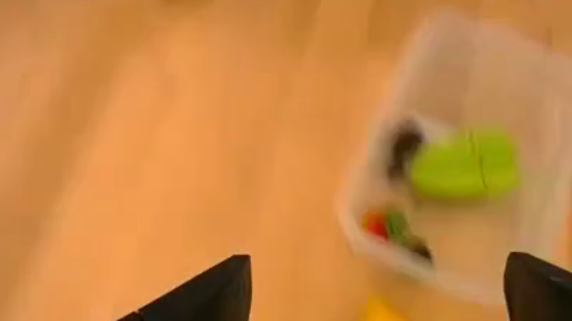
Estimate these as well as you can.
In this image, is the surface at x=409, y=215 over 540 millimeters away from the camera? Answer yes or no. no
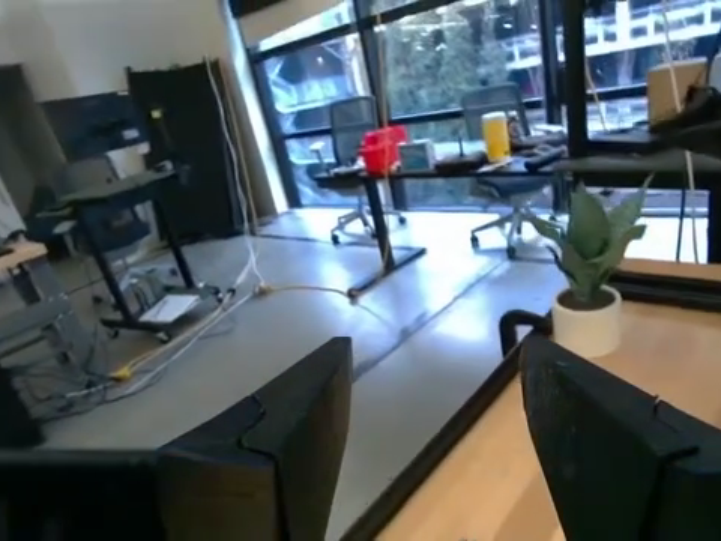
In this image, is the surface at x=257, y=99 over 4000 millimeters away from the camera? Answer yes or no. yes
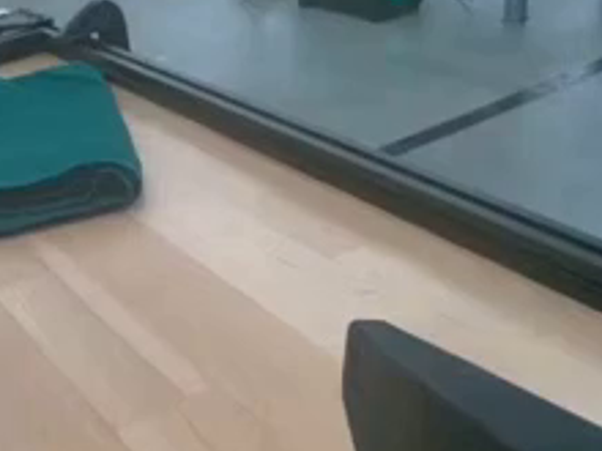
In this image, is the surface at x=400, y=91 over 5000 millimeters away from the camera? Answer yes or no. no
